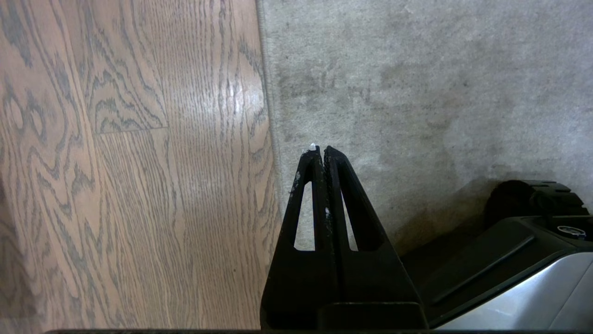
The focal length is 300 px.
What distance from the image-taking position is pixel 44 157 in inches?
19.90

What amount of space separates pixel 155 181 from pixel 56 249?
239 millimetres

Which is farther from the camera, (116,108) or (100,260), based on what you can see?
(100,260)

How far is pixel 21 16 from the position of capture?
44.8 centimetres

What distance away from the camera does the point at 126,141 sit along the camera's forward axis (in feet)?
1.599

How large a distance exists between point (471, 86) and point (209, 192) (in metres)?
0.439

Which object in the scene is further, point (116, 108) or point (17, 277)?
point (17, 277)

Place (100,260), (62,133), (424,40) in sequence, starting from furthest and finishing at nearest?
1. (100,260)
2. (62,133)
3. (424,40)

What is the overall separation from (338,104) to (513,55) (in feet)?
0.858

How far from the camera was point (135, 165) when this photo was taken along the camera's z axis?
49.7 cm

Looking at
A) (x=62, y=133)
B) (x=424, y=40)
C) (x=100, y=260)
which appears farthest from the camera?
(x=100, y=260)

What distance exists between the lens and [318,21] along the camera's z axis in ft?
1.433

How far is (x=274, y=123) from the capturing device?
471mm

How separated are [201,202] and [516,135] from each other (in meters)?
0.511

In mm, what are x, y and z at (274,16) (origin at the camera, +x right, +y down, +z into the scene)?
(-33, -219, 436)

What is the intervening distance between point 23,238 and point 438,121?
0.734 metres

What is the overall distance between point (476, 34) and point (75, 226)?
718 mm

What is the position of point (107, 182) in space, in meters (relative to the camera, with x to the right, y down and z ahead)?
(-0.315, 0.020, 0.508)

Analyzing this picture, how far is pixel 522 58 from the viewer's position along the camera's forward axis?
44.6 cm

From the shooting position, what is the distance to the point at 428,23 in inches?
17.17

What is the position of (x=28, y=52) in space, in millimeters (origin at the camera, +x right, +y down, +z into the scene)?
(-405, -178, 461)

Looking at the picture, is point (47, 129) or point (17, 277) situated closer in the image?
point (47, 129)

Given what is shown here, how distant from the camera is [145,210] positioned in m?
0.517
